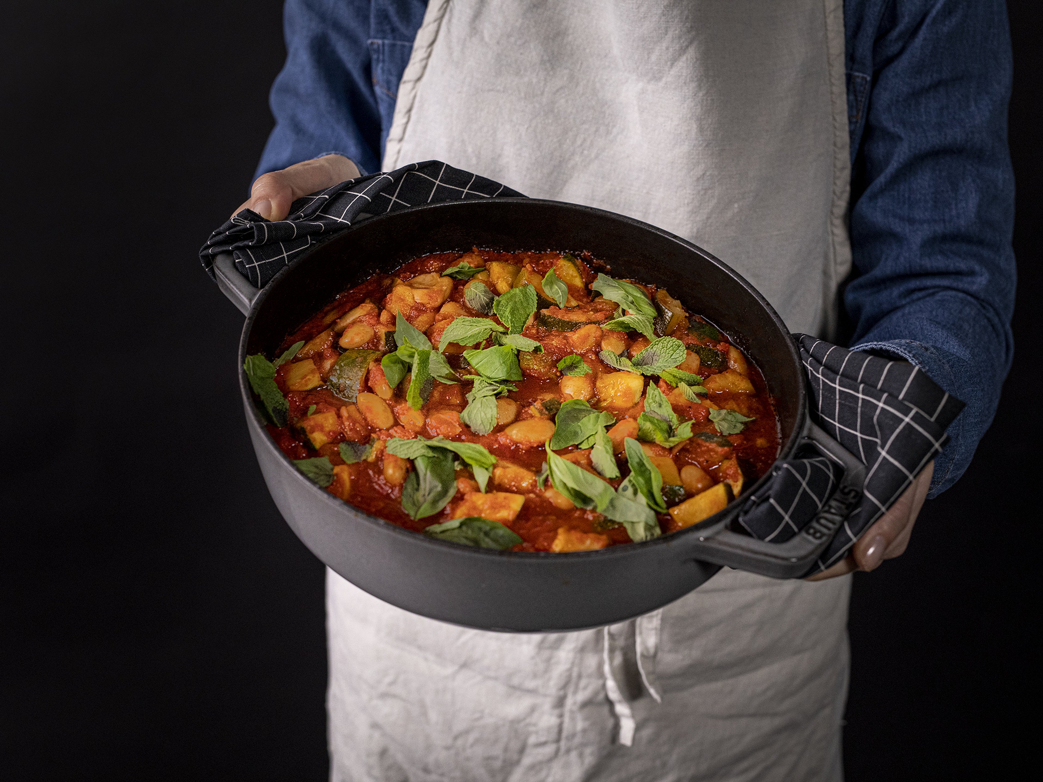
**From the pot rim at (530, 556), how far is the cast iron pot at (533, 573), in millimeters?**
About 10mm, straight-line.

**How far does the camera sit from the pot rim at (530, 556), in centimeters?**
Roughly 58.9cm from the viewpoint.

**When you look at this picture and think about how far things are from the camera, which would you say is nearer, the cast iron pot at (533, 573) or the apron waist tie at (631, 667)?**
It's the cast iron pot.

